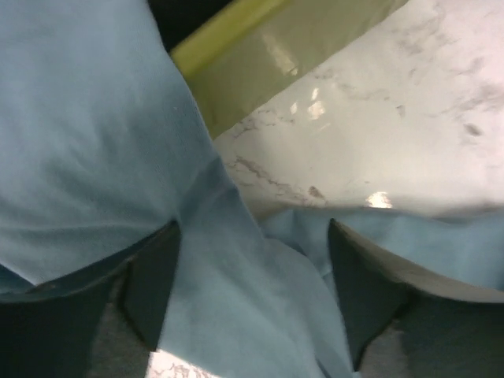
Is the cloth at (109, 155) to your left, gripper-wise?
Yes

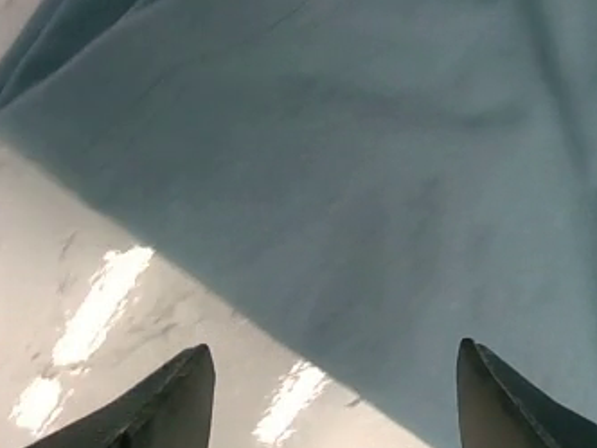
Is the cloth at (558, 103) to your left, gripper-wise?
No

